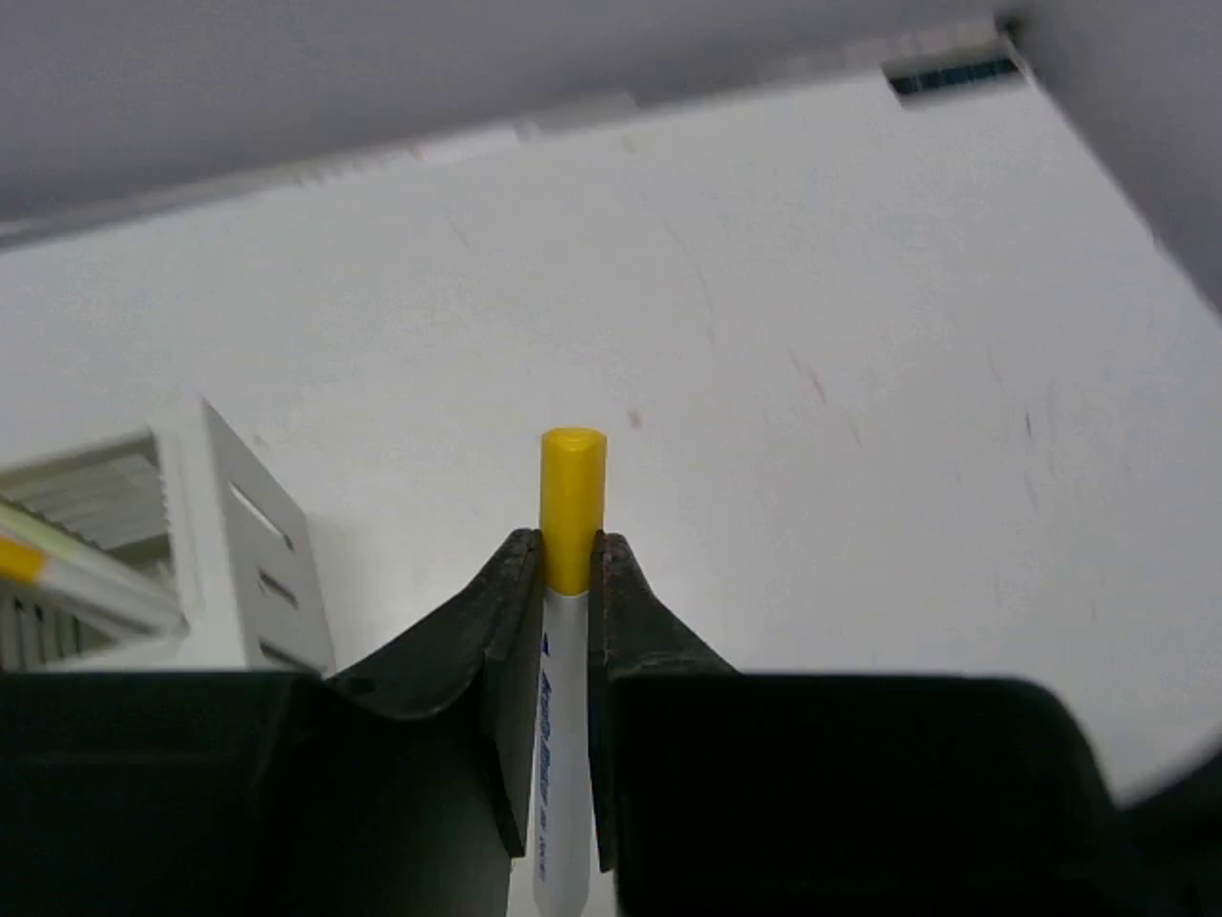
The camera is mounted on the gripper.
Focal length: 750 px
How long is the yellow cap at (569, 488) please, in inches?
roughly 1.2 inches
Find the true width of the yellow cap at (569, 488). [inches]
roughly 0.4 inches
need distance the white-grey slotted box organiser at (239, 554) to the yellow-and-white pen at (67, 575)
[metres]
roughly 0.060 metres
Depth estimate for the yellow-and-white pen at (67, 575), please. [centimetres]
roughly 26.3 centimetres
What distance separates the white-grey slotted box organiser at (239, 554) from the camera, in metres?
roughly 0.267 metres
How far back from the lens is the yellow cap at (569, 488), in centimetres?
roughly 13.7 centimetres
